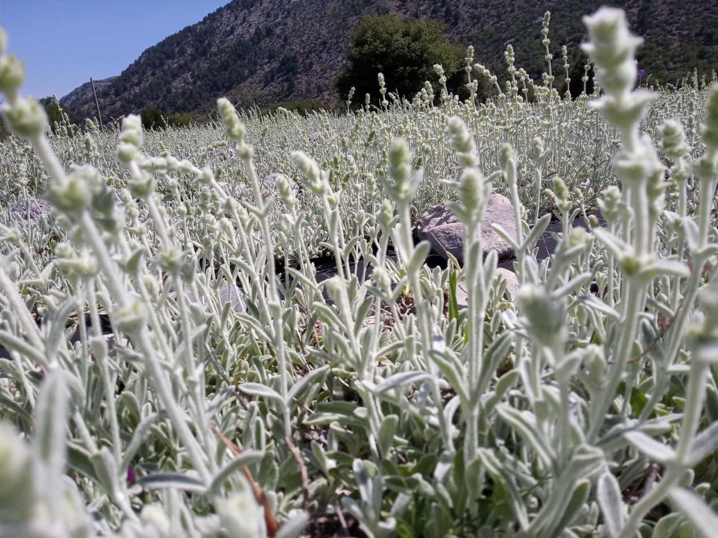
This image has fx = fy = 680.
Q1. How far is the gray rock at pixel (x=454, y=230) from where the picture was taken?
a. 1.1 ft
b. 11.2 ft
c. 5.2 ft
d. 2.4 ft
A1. c

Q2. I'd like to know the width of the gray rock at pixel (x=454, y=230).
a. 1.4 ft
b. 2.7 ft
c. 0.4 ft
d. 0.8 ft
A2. d

